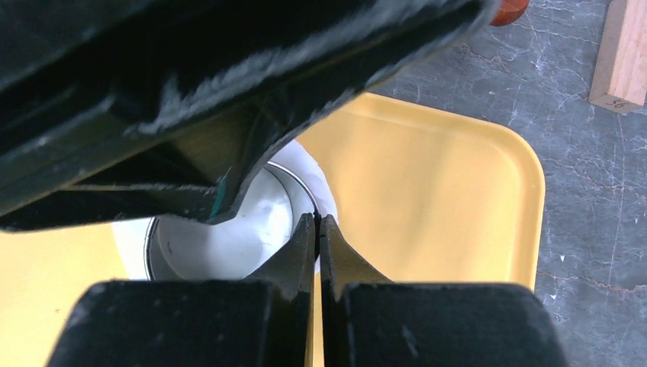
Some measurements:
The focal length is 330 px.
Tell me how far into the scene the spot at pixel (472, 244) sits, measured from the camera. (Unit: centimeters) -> Approximately 19.3 centimeters
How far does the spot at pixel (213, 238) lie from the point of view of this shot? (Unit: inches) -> Approximately 6.7 inches
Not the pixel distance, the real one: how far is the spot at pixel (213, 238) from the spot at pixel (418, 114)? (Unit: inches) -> Approximately 5.4 inches
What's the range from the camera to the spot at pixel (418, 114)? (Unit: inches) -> Approximately 7.9 inches
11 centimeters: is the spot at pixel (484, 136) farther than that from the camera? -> Yes
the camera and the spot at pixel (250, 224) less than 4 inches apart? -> No
